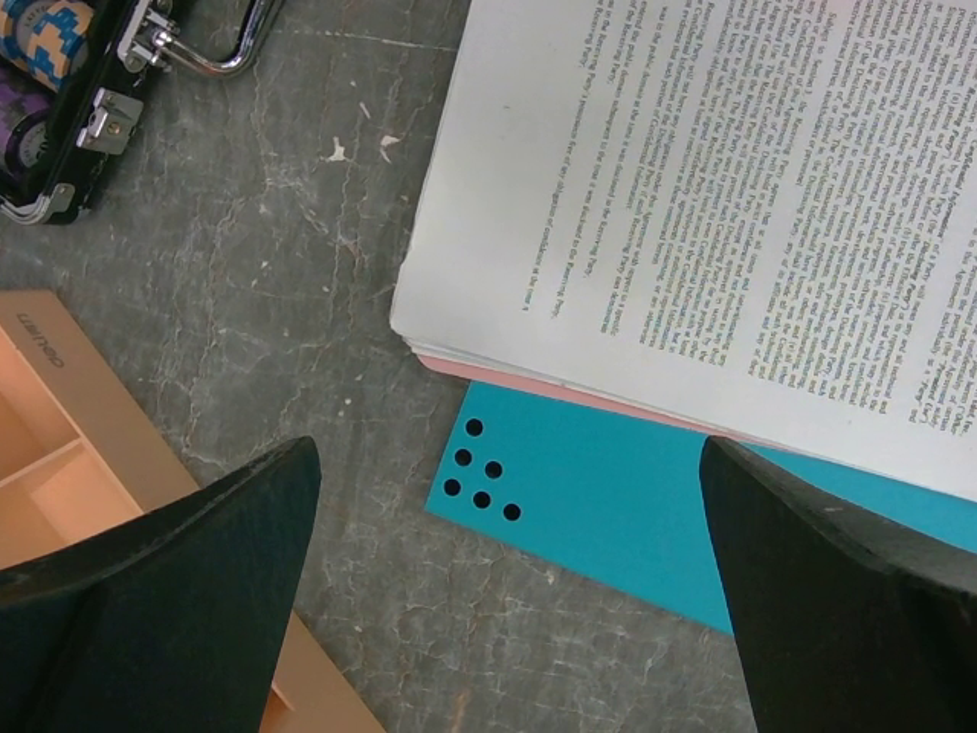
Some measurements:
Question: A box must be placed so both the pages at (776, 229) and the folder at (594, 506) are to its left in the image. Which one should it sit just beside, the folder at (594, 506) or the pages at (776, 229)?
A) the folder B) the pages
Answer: B

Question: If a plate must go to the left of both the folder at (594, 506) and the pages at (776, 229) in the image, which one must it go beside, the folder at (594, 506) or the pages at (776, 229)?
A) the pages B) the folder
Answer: B

